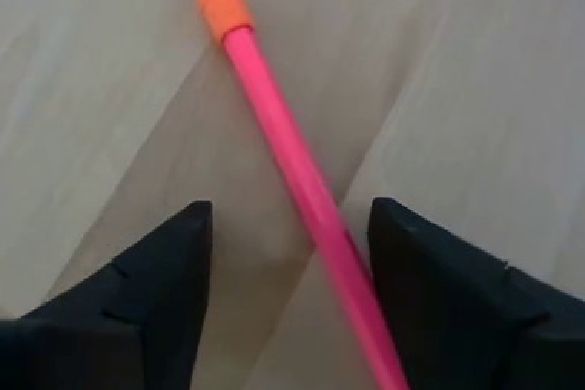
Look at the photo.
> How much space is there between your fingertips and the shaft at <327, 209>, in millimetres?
26 millimetres
